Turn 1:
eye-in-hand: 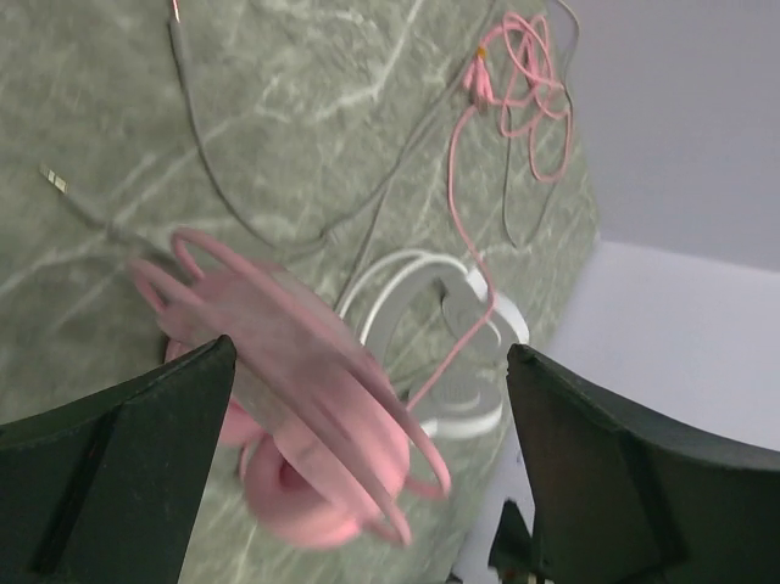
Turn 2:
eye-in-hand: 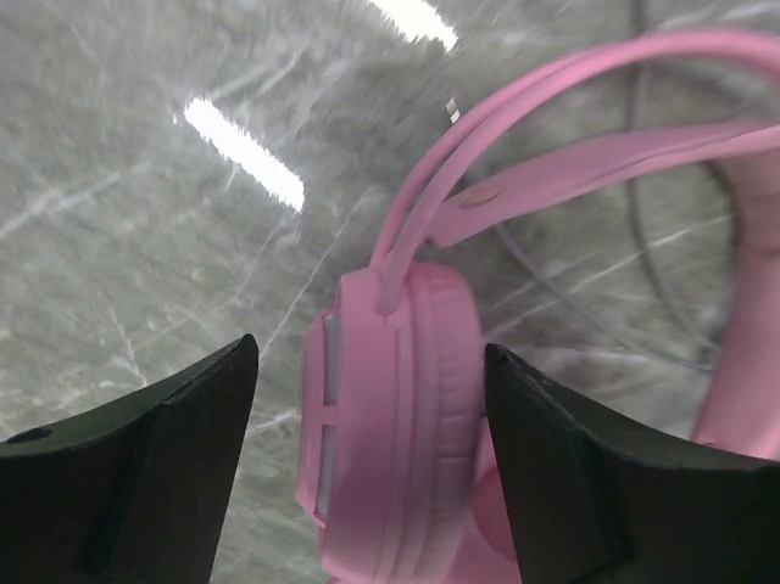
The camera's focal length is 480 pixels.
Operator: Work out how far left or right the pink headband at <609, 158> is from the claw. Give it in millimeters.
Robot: 66 mm to the right
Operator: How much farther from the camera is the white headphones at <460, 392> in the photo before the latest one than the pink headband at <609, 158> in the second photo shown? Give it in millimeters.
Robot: 386 mm
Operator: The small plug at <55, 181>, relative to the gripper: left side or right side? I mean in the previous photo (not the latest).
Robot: left
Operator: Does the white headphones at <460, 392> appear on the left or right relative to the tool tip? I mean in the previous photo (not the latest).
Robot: right
